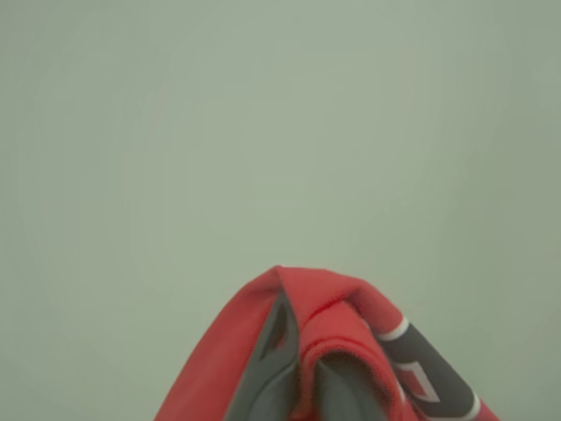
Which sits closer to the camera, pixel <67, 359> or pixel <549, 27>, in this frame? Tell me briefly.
pixel <67, 359>
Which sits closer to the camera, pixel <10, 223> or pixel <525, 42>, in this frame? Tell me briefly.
pixel <10, 223>
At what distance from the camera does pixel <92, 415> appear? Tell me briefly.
It's about 0.530 m away.
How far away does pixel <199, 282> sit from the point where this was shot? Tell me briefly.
The depth is 0.553 m.
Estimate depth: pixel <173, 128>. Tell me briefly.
Around 0.520 m.
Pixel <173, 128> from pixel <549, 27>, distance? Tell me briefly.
Roughly 0.604 m.
